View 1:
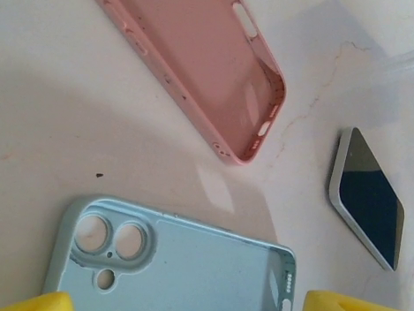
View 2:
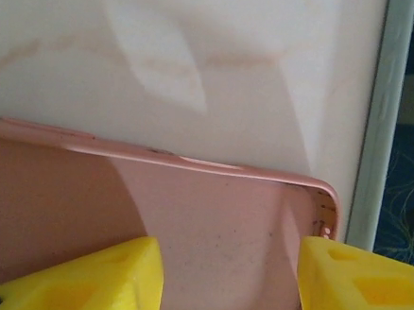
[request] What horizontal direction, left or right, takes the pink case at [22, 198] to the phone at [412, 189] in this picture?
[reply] right
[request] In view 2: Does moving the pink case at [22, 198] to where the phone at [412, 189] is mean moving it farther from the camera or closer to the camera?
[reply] farther
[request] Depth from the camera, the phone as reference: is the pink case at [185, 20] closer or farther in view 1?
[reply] closer
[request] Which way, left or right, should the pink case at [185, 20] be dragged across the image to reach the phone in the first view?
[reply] right
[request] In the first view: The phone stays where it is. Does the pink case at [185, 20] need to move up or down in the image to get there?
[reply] down
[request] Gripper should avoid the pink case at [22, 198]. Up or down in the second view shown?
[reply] down
